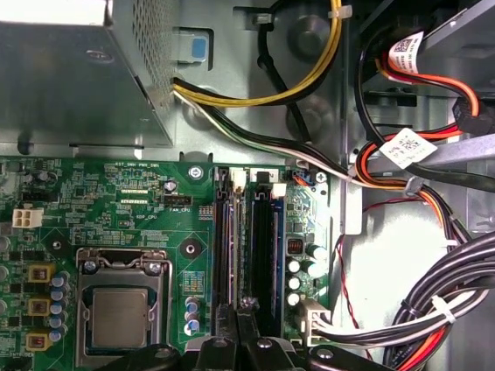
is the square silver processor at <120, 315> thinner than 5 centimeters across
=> yes
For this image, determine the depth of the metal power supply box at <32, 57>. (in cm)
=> The camera is 7.3 centimeters from the metal power supply box at <32, 57>.
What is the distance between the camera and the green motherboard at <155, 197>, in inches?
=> The depth is 7.8 inches.
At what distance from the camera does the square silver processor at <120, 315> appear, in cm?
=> Approximately 18.9 centimeters.
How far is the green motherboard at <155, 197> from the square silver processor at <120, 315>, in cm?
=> About 6.7 centimeters.
